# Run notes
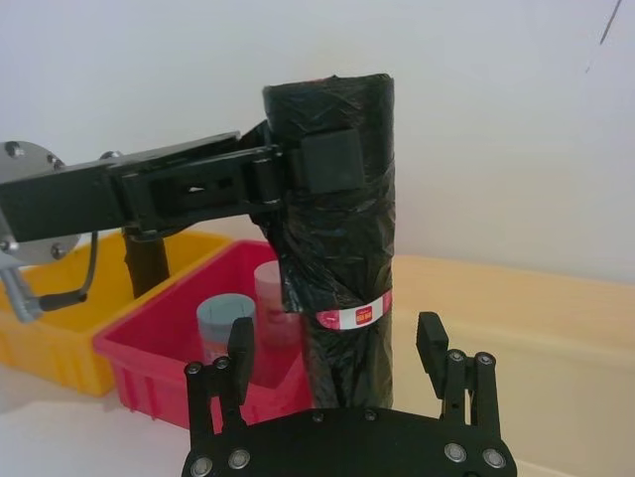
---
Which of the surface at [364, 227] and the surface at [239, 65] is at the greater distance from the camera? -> The surface at [239, 65] lies farther out.
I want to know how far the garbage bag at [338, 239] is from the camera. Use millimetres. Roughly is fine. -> Around 152 millimetres.
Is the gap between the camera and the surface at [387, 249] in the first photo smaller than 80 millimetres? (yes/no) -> no
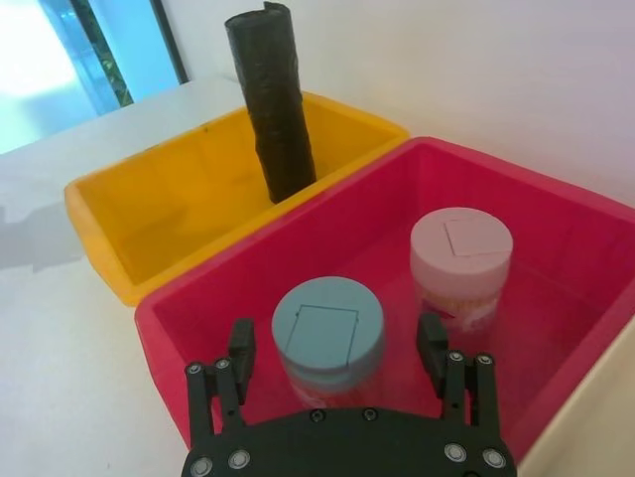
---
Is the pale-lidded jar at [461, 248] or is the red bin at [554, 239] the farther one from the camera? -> The red bin is farther.
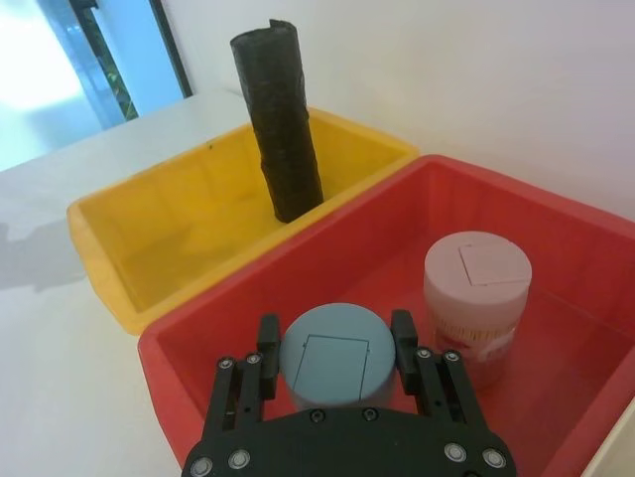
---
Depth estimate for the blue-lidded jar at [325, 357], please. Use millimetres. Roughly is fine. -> Maybe 164 millimetres.
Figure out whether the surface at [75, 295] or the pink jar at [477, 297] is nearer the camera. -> The pink jar at [477, 297], it seems.
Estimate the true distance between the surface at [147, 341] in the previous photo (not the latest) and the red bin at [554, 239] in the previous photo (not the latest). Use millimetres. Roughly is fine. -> The distance is about 246 millimetres.
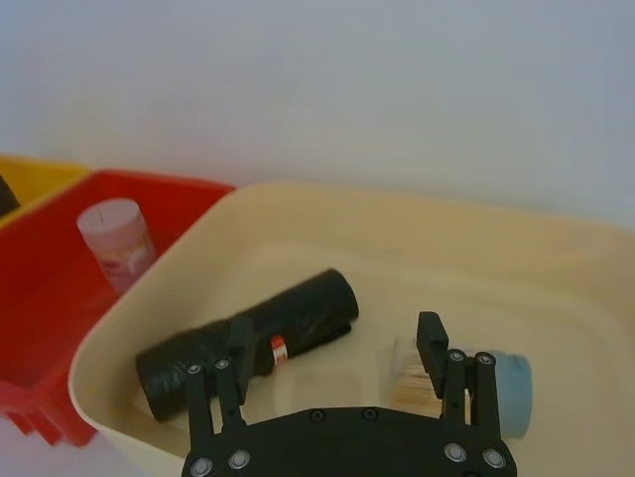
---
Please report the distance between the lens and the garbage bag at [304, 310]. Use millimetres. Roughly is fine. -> The depth is 287 millimetres.
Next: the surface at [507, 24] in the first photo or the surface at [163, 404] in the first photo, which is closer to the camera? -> The surface at [163, 404] in the first photo is the nearer one.
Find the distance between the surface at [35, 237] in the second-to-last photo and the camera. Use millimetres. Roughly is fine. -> I'd estimate 410 millimetres.
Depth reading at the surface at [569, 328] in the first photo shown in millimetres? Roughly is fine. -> 417 millimetres, roughly.
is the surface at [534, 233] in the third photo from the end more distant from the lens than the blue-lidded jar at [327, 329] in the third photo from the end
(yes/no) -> yes
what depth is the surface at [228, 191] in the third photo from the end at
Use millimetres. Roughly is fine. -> Looks like 396 millimetres.
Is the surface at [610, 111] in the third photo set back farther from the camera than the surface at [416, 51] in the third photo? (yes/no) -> no
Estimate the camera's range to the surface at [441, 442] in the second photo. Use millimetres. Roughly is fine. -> Close to 102 millimetres.
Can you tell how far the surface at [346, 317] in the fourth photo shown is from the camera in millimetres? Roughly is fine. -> 296 millimetres or so.
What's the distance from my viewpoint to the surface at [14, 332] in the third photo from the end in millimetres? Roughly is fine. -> Close to 308 millimetres.
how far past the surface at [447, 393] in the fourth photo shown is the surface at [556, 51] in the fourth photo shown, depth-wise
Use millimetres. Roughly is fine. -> About 165 millimetres further away.
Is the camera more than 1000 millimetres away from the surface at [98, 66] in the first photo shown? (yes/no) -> no
